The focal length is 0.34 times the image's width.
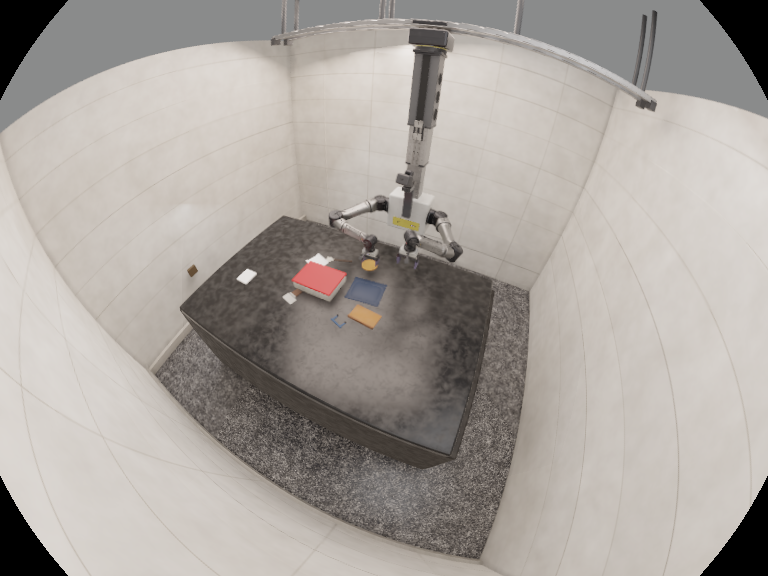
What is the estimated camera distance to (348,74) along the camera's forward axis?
202.9cm

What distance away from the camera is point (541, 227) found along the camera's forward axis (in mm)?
2359

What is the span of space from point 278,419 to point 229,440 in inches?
18.95

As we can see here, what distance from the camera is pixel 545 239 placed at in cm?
242.0

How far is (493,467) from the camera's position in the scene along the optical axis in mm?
1564

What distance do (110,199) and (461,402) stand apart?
2743 millimetres

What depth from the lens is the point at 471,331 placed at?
1460 millimetres

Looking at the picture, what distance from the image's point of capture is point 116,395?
0.621 m

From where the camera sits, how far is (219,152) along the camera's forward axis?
191.7 centimetres

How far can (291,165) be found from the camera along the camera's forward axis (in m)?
3.005

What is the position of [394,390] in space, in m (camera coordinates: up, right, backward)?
(-0.501, 0.051, -1.191)

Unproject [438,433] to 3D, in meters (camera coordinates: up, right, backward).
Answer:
(-0.674, 0.252, -1.045)

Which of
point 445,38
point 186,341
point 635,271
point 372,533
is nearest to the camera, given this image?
point 445,38

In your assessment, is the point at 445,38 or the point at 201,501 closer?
the point at 201,501

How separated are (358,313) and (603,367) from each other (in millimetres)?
1497

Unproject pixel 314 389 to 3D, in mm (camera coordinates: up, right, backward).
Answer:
(-496, -340, -1162)

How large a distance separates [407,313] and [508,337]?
1.533 metres

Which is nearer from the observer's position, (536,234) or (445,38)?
(445,38)

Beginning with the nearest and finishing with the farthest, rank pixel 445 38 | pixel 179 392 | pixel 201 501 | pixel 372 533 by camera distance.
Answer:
1. pixel 201 501
2. pixel 445 38
3. pixel 372 533
4. pixel 179 392

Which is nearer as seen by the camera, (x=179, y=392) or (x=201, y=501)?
(x=201, y=501)

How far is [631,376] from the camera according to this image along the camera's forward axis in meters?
0.774

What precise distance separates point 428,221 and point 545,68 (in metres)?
1.823

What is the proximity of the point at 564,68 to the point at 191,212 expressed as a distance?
142.82 inches
